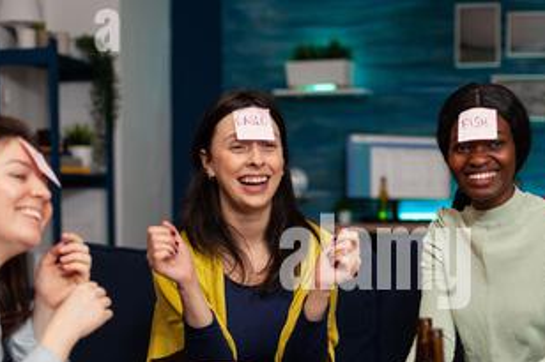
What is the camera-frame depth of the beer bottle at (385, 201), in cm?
538.1
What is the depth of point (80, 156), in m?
4.559
